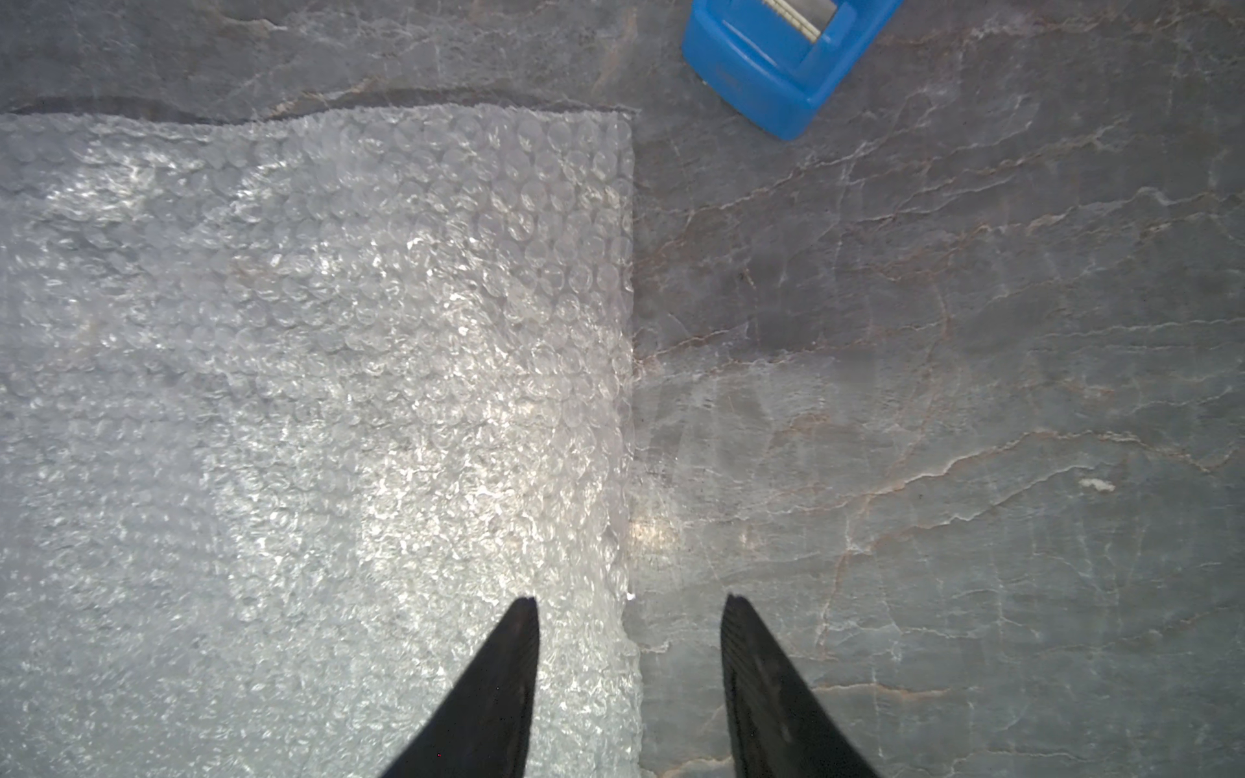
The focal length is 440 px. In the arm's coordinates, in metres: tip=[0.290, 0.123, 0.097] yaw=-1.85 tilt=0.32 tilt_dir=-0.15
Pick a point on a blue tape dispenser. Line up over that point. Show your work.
Blue tape dispenser: pixel (781, 61)
Spot straight below the gripper: (637, 476)
Gap right in the image ≈ 0.042 m
Gap up in the image ≈ 0.131 m
Image right, in the arm's axes = (cos(yaw), sin(yaw)) = (cos(-1.85), sin(-1.85)) = (-0.276, -0.961)
Image up, in the arm's axes = (-sin(yaw), cos(yaw)) = (0.961, -0.276)
Move = gap right · image right + gap up · image up = 0.042 · (-0.276, -0.961) + 0.131 · (0.961, -0.276) = (0.114, -0.077) m
Target = tip + move = (0.290, 0.123) + (0.114, -0.077) = (0.404, 0.046) m
Distance to move = √(0.114² + (-0.077)²) = 0.138 m
Lined up already (within 0.02 m)? 0.138 ≥ 0.02, so no
